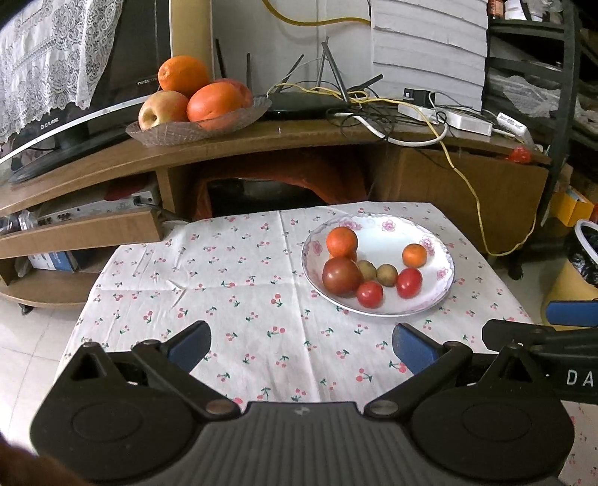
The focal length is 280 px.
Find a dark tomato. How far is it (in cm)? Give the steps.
Pixel: (342, 276)
Edge pixels: (321, 277), (362, 277)
Apparent size = 362 − 321 = 41 px
Real size ≈ 4.2 cm
Depth = focal length × real size / apparent size = 280 × 4.2 / 41 = 28.7 cm
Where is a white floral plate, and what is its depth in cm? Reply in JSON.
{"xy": [441, 262], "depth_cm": 31.1}
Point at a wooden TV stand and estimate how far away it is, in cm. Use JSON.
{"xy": [299, 138], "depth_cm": 38.8}
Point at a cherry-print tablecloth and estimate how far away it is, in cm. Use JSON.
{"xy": [225, 283], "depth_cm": 33.6}
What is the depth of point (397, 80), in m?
0.625
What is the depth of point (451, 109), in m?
0.550
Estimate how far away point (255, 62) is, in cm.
61.8
